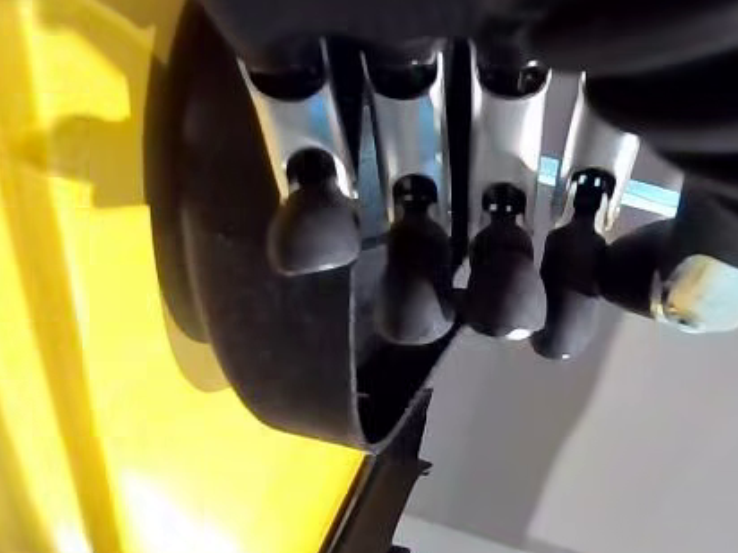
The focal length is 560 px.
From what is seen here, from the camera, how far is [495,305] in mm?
108

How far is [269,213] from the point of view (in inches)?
5.50

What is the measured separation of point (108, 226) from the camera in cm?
14.0

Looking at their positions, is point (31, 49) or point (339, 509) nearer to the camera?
point (31, 49)

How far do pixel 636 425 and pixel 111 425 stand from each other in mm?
916

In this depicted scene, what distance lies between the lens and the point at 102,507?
0.170 metres

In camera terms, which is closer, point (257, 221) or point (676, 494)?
point (257, 221)

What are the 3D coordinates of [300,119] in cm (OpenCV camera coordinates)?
(-1.2, -2.9, 11.0)

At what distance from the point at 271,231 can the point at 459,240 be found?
4.5 cm

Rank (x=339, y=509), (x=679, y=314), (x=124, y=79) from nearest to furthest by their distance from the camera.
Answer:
1. (x=679, y=314)
2. (x=124, y=79)
3. (x=339, y=509)

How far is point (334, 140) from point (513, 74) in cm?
3.6

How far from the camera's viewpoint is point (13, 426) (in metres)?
0.143

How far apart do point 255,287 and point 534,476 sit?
39.33 inches

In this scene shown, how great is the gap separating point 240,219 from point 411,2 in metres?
0.085

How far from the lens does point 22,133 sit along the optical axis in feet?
0.383

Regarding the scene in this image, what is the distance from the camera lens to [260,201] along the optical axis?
0.461 feet

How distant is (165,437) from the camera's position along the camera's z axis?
187mm

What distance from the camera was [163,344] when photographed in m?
0.172

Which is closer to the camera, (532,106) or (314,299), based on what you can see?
(532,106)

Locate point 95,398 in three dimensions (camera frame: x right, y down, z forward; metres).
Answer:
(-0.069, 0.032, 0.153)

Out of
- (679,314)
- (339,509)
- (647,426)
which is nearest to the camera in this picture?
(679,314)

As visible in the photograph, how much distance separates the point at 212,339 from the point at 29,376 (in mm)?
41

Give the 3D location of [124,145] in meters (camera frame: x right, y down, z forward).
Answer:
(-0.053, -0.028, 0.137)
